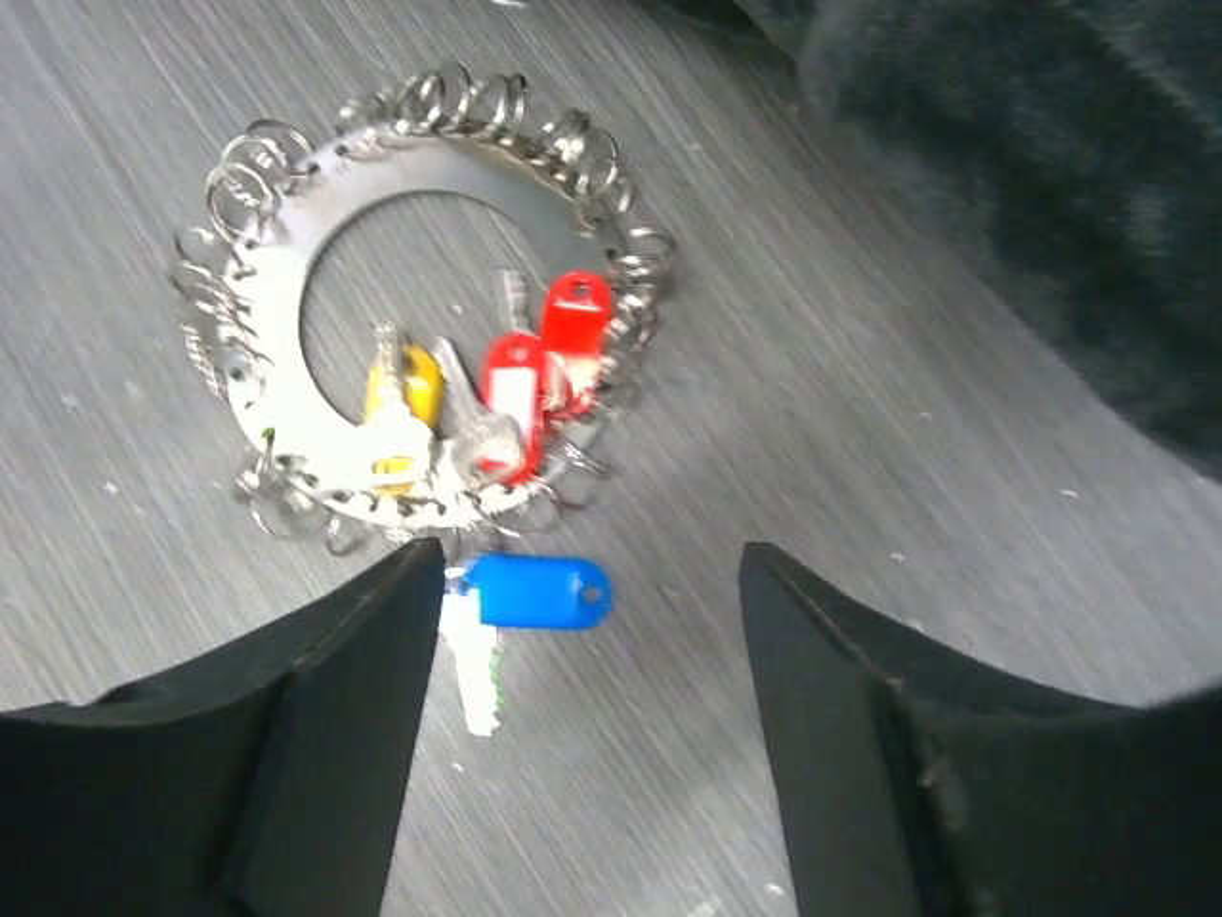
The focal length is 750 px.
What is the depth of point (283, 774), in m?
0.081
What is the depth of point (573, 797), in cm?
23.2
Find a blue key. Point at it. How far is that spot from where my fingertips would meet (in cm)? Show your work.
Where the fingertips would meet: at (589, 557), depth ≈ 14.9 cm
Blue key: at (541, 593), depth ≈ 23.2 cm
Forward = object depth − fingertip depth = 23.2 − 14.9 = 8.3 cm
Right of the fingertips ≈ -1.6 cm
Down from the fingertips ≈ 2.1 cm
Straight-line distance = √(forward² + right² + down²) = √(8.3² + (-1.6)² + 2.1²) = 8.7 cm
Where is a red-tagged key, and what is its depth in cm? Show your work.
Location: (579, 306)
Edge pixels: (540, 335), (601, 350)
Size in pixels = √((601 − 540)² + (350 − 335)²) = 63 px
Actual size ≈ 2.0 cm
Depth = focal length × actual size / size in pixels = 750 × 2.0 / 63 = 23.8 cm
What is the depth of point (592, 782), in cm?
23.3
